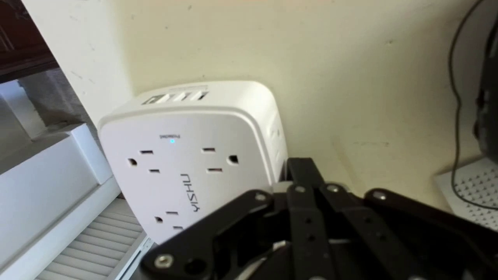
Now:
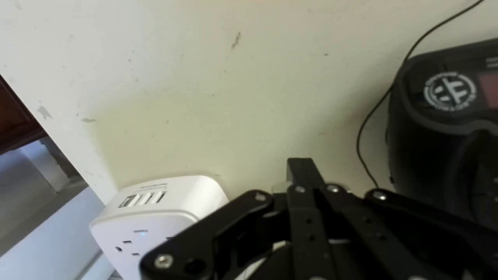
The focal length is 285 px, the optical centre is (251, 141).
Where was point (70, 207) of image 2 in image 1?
[45, 156]
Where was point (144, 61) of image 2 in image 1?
out of view
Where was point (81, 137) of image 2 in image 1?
[76, 21]
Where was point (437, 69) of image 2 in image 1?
out of view
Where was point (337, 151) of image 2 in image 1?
[416, 70]
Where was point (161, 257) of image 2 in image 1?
on the gripper
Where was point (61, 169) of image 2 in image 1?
[39, 117]
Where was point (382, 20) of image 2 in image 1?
out of view
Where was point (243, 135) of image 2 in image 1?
[295, 37]
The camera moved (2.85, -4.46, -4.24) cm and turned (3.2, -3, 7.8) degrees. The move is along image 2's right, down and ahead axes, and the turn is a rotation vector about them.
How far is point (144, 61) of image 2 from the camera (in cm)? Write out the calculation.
Same point in image 1: out of view, so can't triangulate
Depth ≈ 17.9 cm
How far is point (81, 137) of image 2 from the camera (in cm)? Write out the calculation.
Same point in image 1: (76, 21)
Lens distortion: small
Corrected for the turn = (76, 21) rotated by (-3.2, 3, -7.8) degrees = (86, 65)
Disparity in y = 65 − 137 = -72 px
Pixels from centre = 65 − 141 = -76 px
Depth = (focal length × move down − pixels from centre × move ahead) ÷ disparity = (285 × (-4.46) − (-76) × (-4.24)) ÷ (-72) = (-1271.1 − 322.24) ÷ (-72) = -1593.34 ÷ (-72) = 22.1 cm
